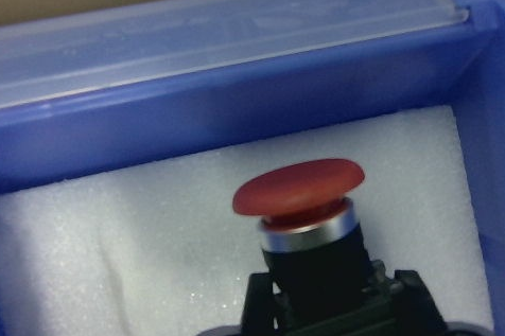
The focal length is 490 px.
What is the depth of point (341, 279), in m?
0.134
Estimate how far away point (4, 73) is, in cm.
13.5
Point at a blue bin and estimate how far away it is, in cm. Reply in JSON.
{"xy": [77, 95], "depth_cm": 13.1}
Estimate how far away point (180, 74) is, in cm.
13.5
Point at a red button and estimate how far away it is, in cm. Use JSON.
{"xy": [305, 191], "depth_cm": 13.7}
